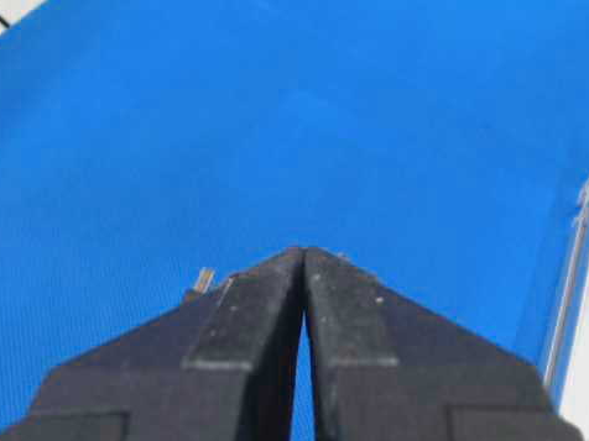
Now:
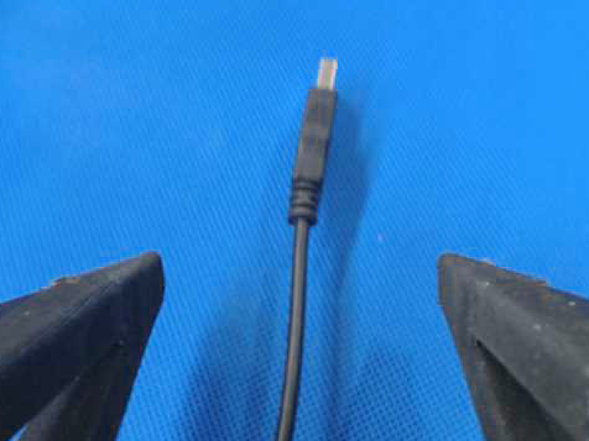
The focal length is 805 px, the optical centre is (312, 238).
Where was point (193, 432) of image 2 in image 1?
out of view
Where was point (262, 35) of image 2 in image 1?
[166, 259]
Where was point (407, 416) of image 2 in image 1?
out of view
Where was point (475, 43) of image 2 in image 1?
hidden
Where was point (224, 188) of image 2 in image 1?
hidden
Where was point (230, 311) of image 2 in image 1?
out of view
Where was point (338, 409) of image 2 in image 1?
out of view
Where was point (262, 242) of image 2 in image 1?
hidden
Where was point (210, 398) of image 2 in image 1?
out of view
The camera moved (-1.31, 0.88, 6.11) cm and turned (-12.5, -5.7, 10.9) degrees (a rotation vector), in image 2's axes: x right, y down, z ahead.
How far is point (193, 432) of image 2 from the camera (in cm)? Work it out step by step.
Same point in image 1: out of view, so can't triangulate
Depth by eye ≈ 16.8 cm
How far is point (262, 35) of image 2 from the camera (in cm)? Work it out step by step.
Same point in image 1: (166, 259)
Lens distortion: small
With the camera's turn undone = (166, 259) rotated by (12.5, 5.7, -10.9) degrees = (236, 103)
Disparity in y = 103 − 35 = 68 px
Pixels from centre = 103 − 238 = -135 px
Depth = (focal length × move down − pixels from centre × move ahead) ÷ disparity = (805 × 0.88 − (-135) × 6.11) ÷ 68 = (708.4 − (-824.85)) ÷ 68 = 1533.25 ÷ 68 = 22.5 cm
